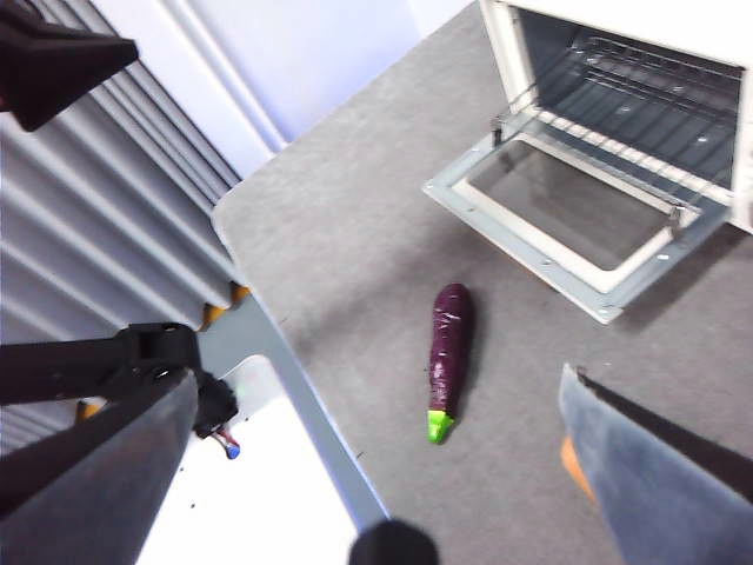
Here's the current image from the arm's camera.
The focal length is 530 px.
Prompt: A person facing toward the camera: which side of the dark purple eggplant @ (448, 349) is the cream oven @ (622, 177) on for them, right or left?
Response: left

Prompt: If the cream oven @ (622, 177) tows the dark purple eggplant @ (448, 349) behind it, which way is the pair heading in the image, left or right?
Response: right

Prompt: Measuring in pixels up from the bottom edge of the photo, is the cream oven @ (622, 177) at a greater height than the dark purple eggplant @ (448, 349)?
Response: yes

